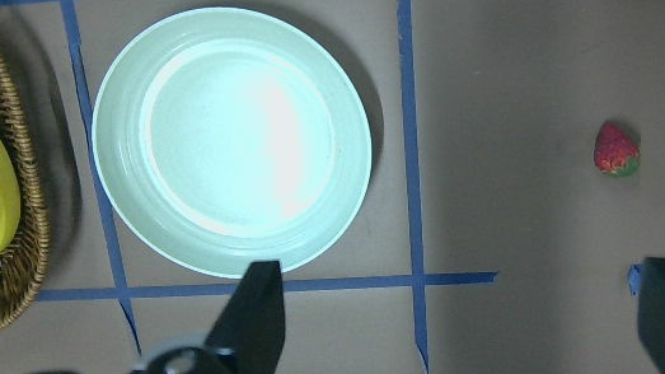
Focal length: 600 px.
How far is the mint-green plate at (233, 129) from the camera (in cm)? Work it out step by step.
Physical span ~ 19.5 cm
Opposite edges: (95, 160), (366, 122)
Span in pixels = sqrt((366 - 95)**2 + (160 - 122)**2) = 274 px
Depth = focal length * physical span / span in pixels = 600 * 19.5 / 274 = 42.7 cm
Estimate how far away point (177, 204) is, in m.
0.448
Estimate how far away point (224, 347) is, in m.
0.110
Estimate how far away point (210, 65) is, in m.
0.423
